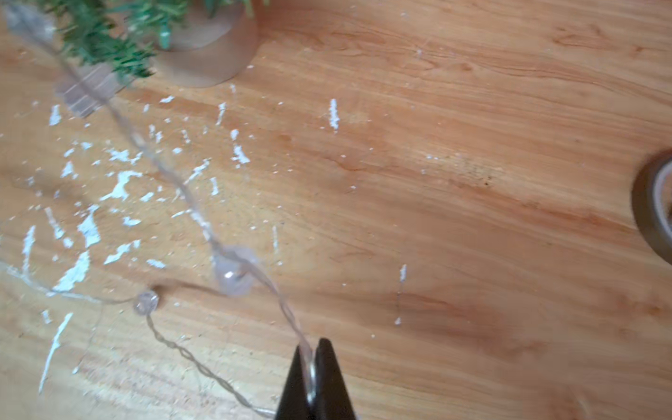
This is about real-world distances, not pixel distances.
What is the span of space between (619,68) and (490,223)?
0.201 meters

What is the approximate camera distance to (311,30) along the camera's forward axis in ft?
0.989

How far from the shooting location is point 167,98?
0.913ft

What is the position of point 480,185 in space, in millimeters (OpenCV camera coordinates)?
(123, -21, 280)

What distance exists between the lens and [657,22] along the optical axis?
0.324 m

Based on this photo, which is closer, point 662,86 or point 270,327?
point 270,327

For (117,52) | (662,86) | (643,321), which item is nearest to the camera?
(117,52)

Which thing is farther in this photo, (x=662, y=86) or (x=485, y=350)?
(x=662, y=86)

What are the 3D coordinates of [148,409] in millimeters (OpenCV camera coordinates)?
(-134, 131, 232)

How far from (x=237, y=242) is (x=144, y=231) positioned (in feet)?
0.256

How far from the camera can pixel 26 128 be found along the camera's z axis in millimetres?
265

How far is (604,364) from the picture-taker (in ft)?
0.850

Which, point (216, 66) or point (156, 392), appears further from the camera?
point (216, 66)

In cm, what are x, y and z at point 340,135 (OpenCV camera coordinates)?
(0.3, -6.3, 28.1)

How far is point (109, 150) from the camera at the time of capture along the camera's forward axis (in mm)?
266

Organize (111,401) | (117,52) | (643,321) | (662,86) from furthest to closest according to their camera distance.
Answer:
(662,86), (643,321), (111,401), (117,52)

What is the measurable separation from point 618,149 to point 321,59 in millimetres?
276

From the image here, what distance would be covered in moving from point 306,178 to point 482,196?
15.0 cm

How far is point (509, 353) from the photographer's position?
10.08 inches

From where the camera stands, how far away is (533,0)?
12.71 inches

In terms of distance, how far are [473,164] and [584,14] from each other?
0.663 ft

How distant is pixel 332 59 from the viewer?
296 mm

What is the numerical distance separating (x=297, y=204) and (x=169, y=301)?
0.398 feet
